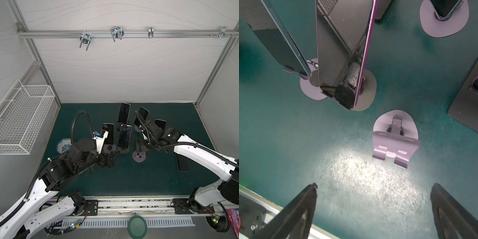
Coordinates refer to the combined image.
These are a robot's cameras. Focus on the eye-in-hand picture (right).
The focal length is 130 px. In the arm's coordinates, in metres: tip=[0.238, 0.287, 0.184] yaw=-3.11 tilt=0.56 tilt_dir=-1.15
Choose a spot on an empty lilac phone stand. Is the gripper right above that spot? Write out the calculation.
Empty lilac phone stand: at (395, 140)
Spot straight below the gripper: (392, 147)
Error right in the picture ≈ 0.012 m
Error up in the picture ≈ 0.027 m
Picture right, in the arm's axes = (cos(yaw), sin(yaw)) = (cos(-3.11), sin(-3.11)) = (-1.000, -0.032)
Picture up, in the arm's axes = (-sin(yaw), cos(yaw)) = (0.032, -1.000)
Move = error right * picture right + error up * picture up = 0.012 * (-1.000, -0.032) + 0.027 * (0.032, -1.000) = (-0.011, -0.027) m
New position = tip + move = (0.238, 0.287) + (-0.011, -0.027) = (0.227, 0.260) m
Length of the move = sqrt((-0.011)^2 + (-0.027)^2) = 0.029 m
Lined up (within 0.02 m)? 0.029 >= 0.02, so no
